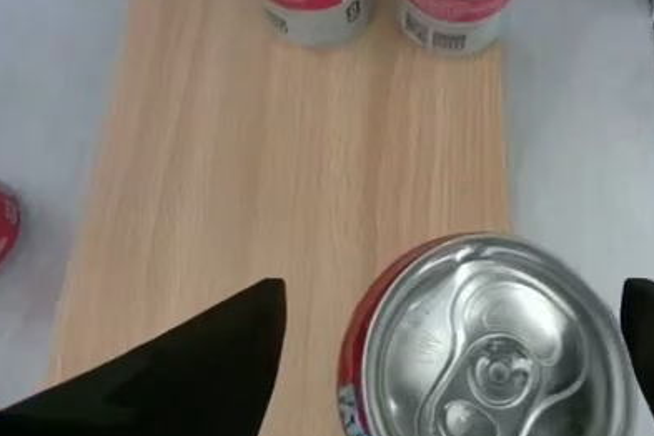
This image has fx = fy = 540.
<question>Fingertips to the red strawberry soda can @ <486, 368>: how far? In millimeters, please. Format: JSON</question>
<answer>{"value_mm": 16}</answer>
